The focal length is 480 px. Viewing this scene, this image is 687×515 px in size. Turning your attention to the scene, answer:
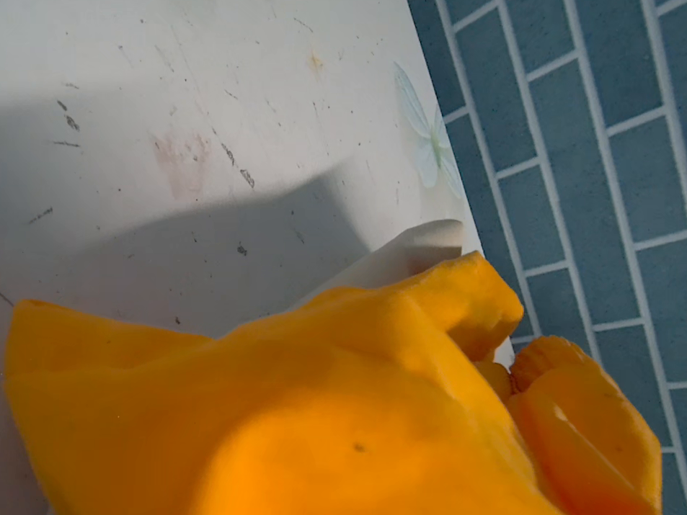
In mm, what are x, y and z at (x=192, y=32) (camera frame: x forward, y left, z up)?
(200, 62, 82)

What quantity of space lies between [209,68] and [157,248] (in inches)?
3.25

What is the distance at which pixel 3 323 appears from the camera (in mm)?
105

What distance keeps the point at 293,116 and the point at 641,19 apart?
31.8 cm

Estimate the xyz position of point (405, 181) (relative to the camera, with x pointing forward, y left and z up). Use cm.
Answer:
(36.9, -3.7, 4.5)

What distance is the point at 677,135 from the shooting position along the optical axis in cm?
46.4

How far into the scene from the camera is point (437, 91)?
524 millimetres

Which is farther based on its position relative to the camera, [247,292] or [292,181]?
[292,181]

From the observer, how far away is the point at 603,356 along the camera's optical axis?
0.534m

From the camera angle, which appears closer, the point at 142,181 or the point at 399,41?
the point at 142,181

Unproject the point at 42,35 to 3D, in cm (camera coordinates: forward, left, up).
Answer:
(13.9, 8.9, 6.1)

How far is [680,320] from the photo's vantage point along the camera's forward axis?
0.500m

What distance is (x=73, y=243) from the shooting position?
129 millimetres

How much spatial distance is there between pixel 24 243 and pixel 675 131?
480 millimetres

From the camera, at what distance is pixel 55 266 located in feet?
0.400

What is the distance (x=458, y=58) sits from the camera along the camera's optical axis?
50.9cm

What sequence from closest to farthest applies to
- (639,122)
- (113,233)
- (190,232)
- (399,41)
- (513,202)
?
(113,233)
(190,232)
(399,41)
(639,122)
(513,202)

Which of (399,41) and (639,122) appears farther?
(639,122)

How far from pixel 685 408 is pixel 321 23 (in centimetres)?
46.3

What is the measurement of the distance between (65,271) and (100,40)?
76 mm

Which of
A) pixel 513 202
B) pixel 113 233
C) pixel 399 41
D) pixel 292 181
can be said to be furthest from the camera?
pixel 513 202

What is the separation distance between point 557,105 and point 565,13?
6.2 centimetres

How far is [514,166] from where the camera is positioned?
20.37 inches
